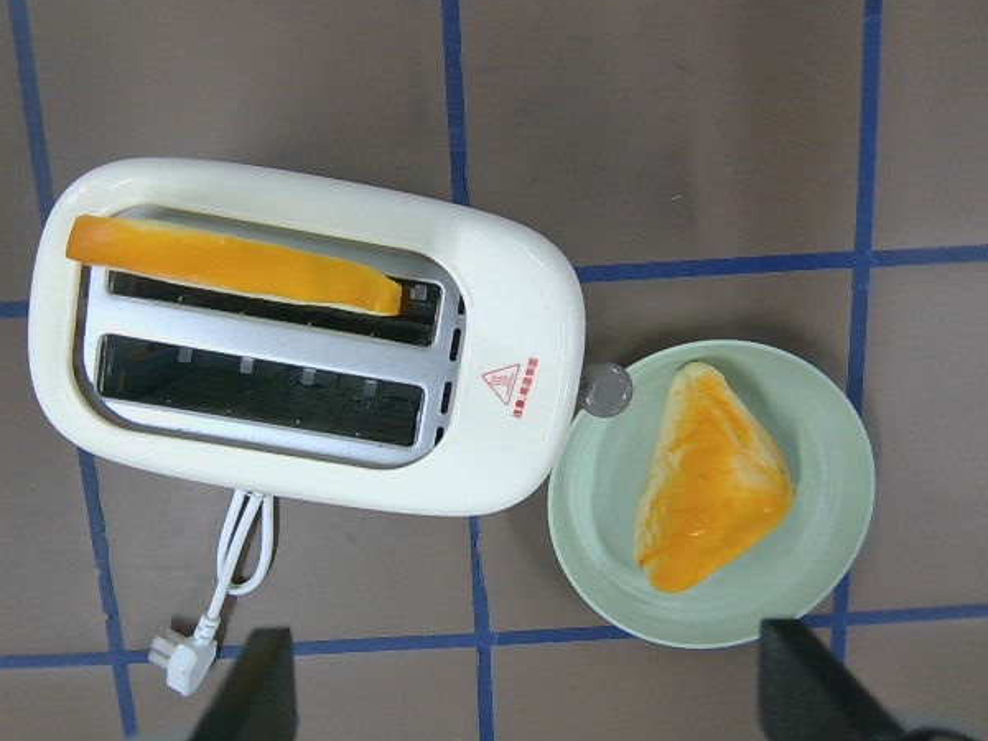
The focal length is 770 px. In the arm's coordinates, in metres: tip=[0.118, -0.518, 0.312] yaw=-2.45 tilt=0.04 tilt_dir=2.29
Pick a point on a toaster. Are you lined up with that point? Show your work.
Toaster: pixel (433, 410)
Where the gripper would land: (494, 451)
Offset right in the picture ≈ -0.024 m
Offset up in the picture ≈ 0.016 m
Picture right, in the arm's axes = (cos(yaw), sin(yaw)) = (cos(-2.45), sin(-2.45)) = (-0.770, -0.638)
Picture up, in the arm's axes = (-sin(yaw), cos(yaw)) = (0.638, -0.770)
Move = offset right × picture right + offset up × picture up = -0.024 × (-0.770, -0.638) + 0.016 × (0.638, -0.770) = (0.029, 0.003) m
Target = tip + move = (0.118, -0.518) + (0.029, 0.003) = (0.147, -0.515) m
Distance to move = √(0.029² + 0.003²) = 0.029 m
Lined up (within 0.02 m)? 0.029 ≥ 0.02, so no
